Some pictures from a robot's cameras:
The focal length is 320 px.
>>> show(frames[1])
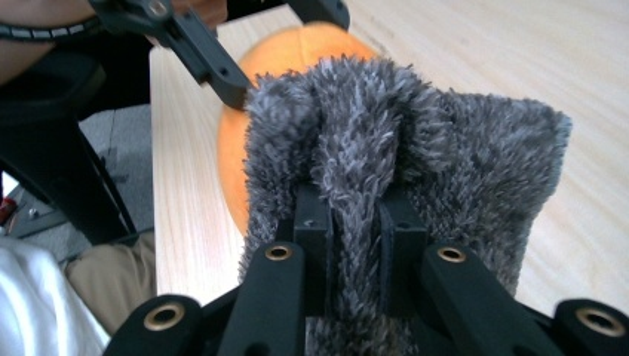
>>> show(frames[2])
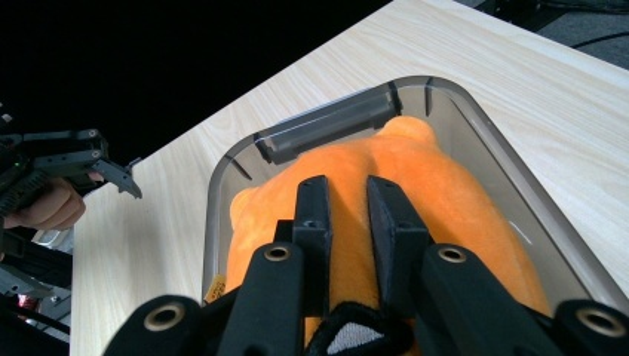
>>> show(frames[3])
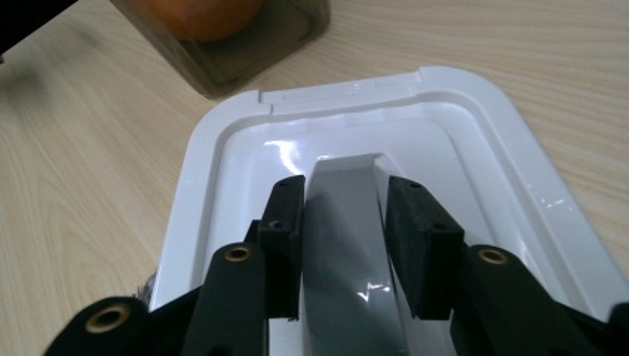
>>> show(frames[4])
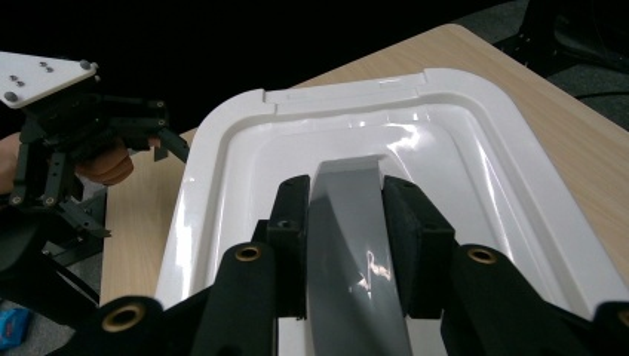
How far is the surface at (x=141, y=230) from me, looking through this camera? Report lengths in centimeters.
It's roughly 40.7 cm from the lens.
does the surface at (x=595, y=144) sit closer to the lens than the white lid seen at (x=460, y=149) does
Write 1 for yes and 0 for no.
0
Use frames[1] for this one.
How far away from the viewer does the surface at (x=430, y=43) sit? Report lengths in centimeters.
35.7 cm or so.
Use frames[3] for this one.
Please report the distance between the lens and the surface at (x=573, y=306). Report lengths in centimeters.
Approximately 11.8 cm.
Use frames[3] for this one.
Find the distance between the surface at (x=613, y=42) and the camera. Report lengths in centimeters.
17.5 cm from the camera.
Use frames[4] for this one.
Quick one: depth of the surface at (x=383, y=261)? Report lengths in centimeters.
Looks like 7.6 cm.
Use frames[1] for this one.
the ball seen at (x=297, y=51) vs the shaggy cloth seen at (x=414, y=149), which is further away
Looks like the ball.
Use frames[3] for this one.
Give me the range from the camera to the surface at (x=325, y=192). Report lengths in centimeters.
About 9.5 cm.
